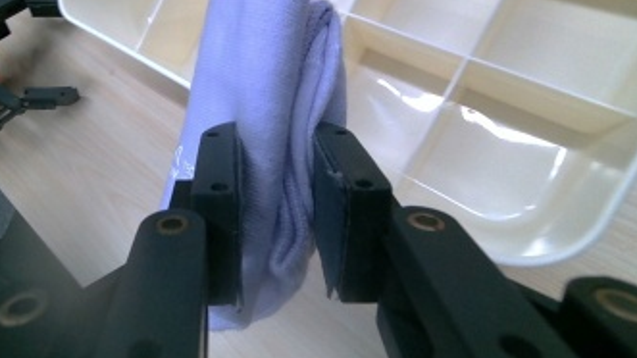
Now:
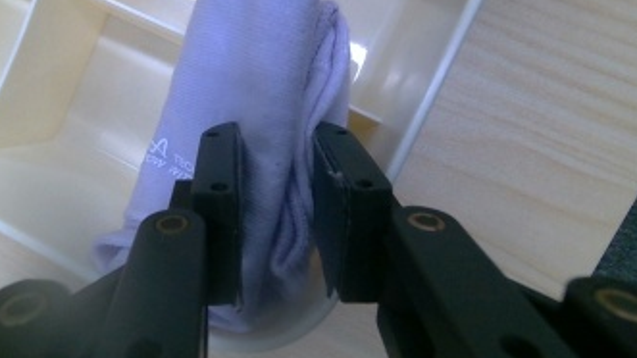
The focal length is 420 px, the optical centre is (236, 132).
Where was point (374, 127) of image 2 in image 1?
[627, 124]
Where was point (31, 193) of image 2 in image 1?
hidden
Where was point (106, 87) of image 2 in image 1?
[361, 102]
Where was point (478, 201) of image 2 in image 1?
out of view
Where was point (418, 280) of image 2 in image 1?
on the gripper
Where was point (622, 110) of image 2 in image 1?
out of view
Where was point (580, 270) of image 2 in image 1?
out of view
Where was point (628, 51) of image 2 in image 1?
out of view
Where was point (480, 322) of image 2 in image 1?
on the gripper
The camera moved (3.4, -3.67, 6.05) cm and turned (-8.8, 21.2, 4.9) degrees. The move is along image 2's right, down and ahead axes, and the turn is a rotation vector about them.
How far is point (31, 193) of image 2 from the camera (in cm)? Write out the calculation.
In image 1: hidden, so can't triangulate
Estimated depth ~ 12.9 cm
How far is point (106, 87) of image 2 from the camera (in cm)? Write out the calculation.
In image 1: (361, 102)
Lens distortion: small
Corrected for the turn = (361, 102) rotated by (8.8, -21.2, -4.9) degrees = (197, 34)
Parallax in x = 197 - 106 = 91 px
Pixels from centre = 197 - 236 = -39 px
Depth = (focal length * move right - pixels from centre * move ahead) / parallax = (420 * 3.4 - (-39) * 6.05) / 91 = (1428 - (-235.95)) / 91 = 1663.95 / 91 = 18.3 cm
